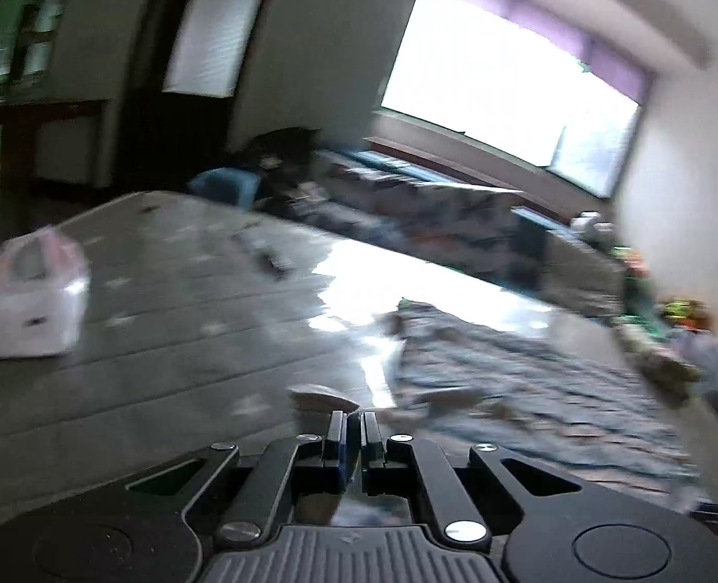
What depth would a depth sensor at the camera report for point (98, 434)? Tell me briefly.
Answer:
The depth is 20.1 cm.
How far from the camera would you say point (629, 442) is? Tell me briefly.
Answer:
Approximately 34.1 cm.
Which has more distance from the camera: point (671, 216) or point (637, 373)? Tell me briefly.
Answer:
Point (671, 216) lies farther out.
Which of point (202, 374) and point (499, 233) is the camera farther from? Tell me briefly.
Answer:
Looks like point (499, 233).
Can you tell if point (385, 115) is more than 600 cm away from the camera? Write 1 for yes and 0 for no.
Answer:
0
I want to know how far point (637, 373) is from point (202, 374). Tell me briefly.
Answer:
approx 69.6 cm
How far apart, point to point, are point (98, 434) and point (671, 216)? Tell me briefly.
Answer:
About 306.2 cm, straight-line.
